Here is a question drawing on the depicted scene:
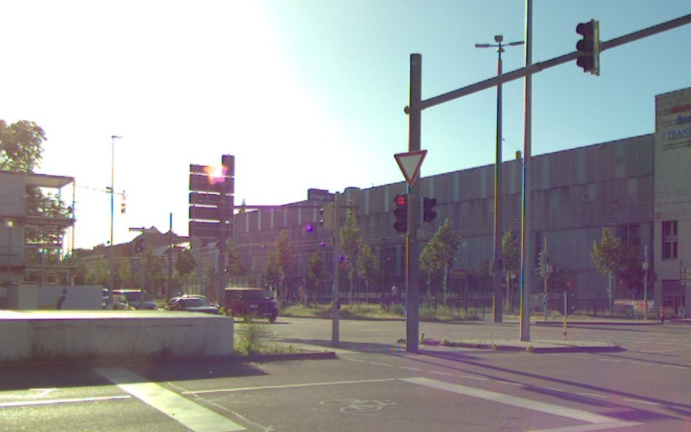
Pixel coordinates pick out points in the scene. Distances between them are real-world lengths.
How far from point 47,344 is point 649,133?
7161 centimetres

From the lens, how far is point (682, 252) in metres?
69.9

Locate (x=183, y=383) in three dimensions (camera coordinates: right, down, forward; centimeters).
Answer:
(-215, 215, 1001)

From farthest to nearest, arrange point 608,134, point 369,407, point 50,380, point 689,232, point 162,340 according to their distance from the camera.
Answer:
point 608,134 → point 689,232 → point 162,340 → point 50,380 → point 369,407

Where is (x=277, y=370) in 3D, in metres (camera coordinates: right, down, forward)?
(-1.02, 2.24, 11.23)

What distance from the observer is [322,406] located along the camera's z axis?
8.37 meters

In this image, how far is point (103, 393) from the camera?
9.12 metres

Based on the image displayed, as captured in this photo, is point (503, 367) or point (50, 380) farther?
point (503, 367)

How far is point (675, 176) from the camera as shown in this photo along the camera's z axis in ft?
234

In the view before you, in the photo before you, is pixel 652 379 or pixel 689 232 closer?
pixel 652 379

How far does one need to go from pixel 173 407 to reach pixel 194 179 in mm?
25686

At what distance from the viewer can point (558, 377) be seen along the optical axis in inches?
442

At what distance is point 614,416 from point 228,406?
4.28 meters

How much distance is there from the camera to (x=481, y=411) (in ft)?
26.8

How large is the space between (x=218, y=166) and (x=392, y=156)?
18.4m

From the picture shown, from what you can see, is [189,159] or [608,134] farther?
[608,134]

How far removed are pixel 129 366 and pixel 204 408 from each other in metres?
3.88

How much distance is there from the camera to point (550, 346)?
661 inches

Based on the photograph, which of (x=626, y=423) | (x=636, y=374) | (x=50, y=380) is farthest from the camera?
(x=636, y=374)

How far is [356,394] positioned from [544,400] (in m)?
2.30

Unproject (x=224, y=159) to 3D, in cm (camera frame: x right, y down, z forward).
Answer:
(-533, -236, 3381)

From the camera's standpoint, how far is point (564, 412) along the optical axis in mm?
8249

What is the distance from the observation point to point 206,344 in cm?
1342
